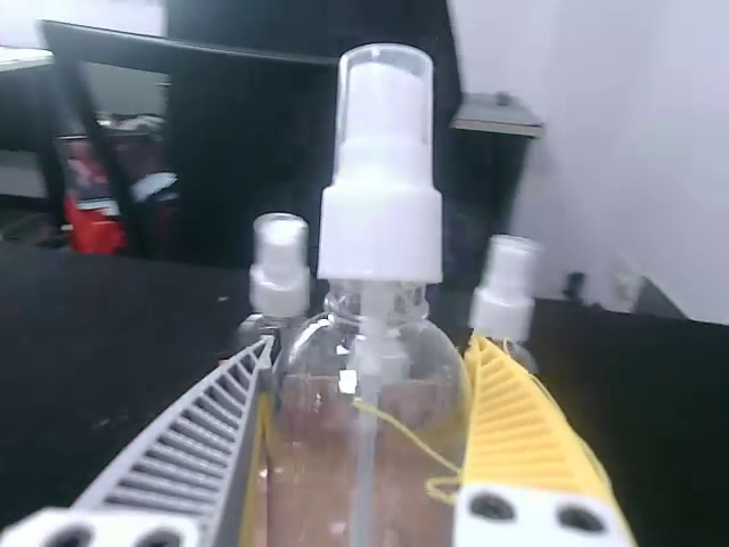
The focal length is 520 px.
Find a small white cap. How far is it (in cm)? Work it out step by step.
Location: (279, 272)
Edge pixels: (279, 213), (279, 317)
Size in pixels = 317 − 213 = 104 px
Physical size ≈ 4.7 cm
Distance from the camera = focal length × physical size ÷ size in pixels = 520 × 4.7 ÷ 104 = 23.5 cm
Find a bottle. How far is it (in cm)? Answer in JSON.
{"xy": [368, 364], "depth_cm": 10.3}
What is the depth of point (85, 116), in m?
0.680
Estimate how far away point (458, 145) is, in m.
1.574
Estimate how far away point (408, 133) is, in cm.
10.7
